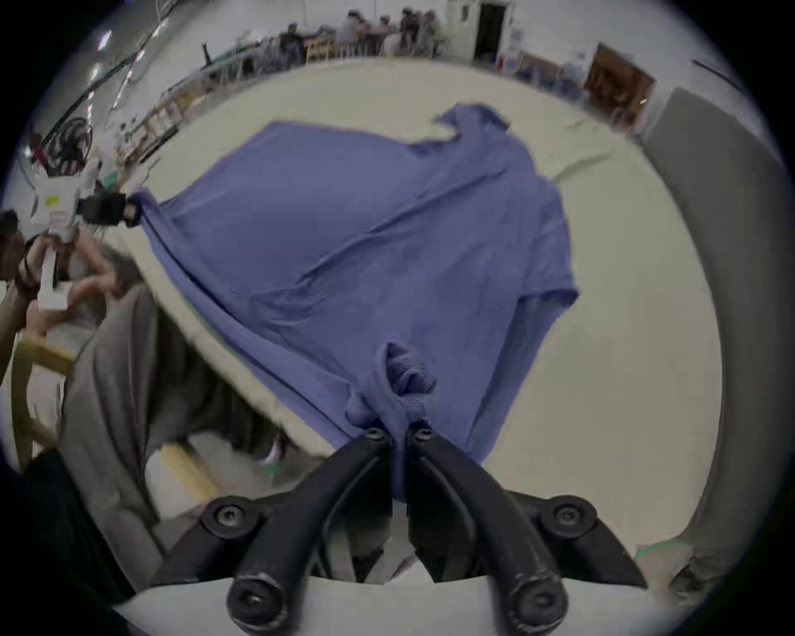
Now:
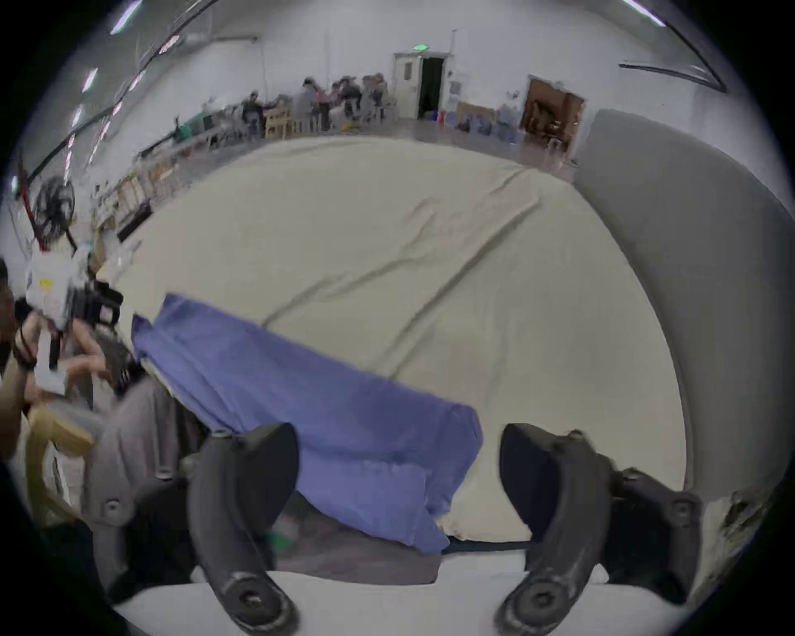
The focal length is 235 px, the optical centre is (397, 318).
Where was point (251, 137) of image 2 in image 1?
[290, 65]
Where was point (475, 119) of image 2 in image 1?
[537, 70]
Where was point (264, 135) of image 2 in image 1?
[304, 62]
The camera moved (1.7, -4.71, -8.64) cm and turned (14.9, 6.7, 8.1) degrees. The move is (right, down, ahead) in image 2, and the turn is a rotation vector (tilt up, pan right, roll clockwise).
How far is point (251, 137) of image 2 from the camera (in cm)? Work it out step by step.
In image 1: (290, 65)
Lens distortion: too large to triangulate
Depth ≈ 393.7 cm
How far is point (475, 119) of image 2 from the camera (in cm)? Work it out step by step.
In image 1: (537, 70)
Lens distortion: too large to triangulate
Depth ≈ 413.3 cm
